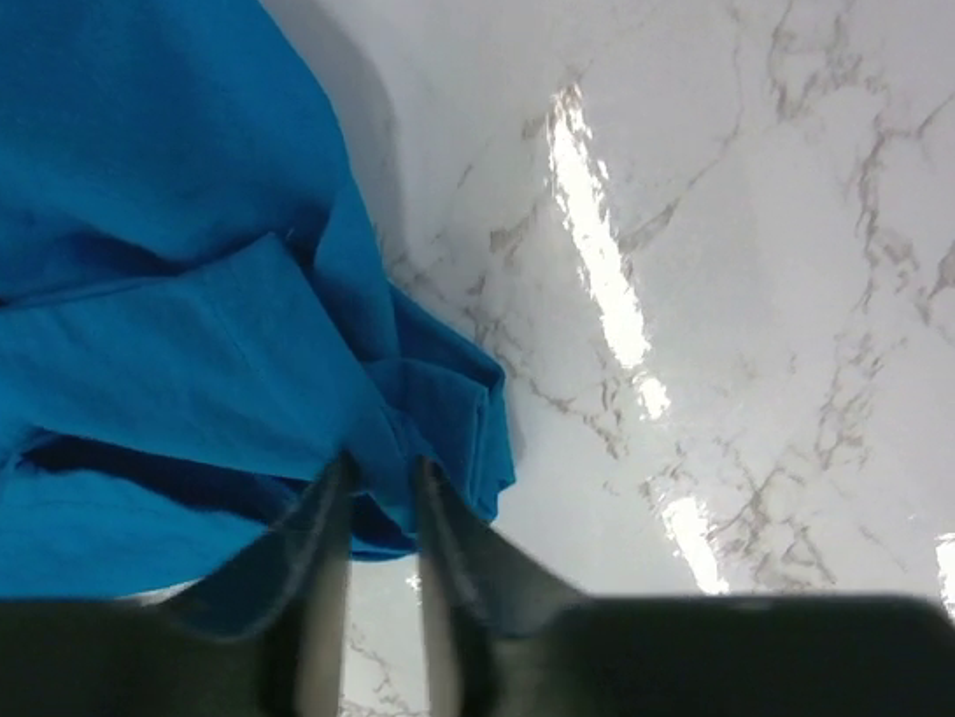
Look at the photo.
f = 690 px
For the fingers to line up with the blue cloth at <120, 316>, the hand should shift 5.6cm left.
Moving straight along its axis, the tool tip reaches the level of the blue cloth at <120, 316> after 2.5cm.
